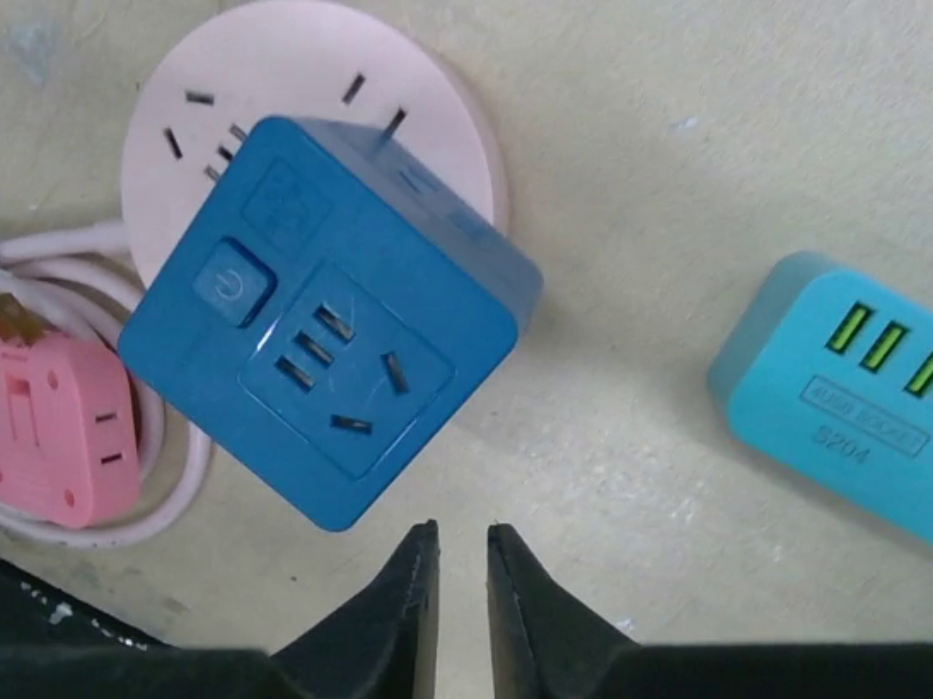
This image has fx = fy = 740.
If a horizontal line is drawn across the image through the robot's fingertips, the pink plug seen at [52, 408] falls above it.
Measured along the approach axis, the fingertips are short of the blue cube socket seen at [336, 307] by 22 mm.
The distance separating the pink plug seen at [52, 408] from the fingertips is 141 mm.
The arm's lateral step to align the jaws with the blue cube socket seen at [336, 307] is 22 mm to the left.
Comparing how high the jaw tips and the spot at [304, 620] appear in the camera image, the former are higher.
